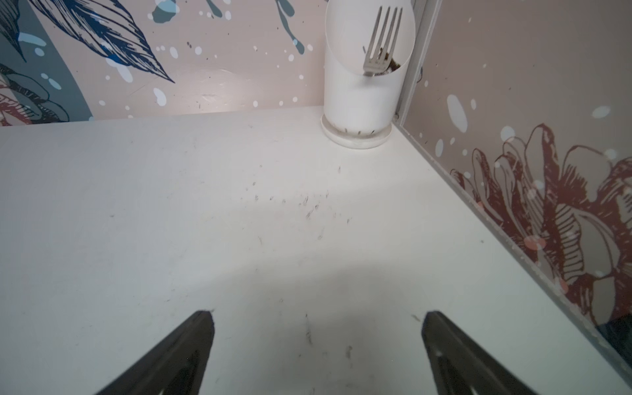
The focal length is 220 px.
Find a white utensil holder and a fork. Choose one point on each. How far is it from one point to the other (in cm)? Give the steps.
White utensil holder: pixel (359, 95), depth ≈ 29.4 cm
Fork: pixel (381, 37), depth ≈ 27.8 cm
Offset across the image ≈ 6.7 cm
Depth offset = 29.4 - 27.8 = 1.6 cm
Straight-line distance = sqrt(offset across the image^2 + depth offset^2) = sqrt(6.7^2 + 1.6^2) = 6.9 cm
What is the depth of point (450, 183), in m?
0.312
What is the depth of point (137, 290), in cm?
18.4
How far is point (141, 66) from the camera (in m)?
0.373
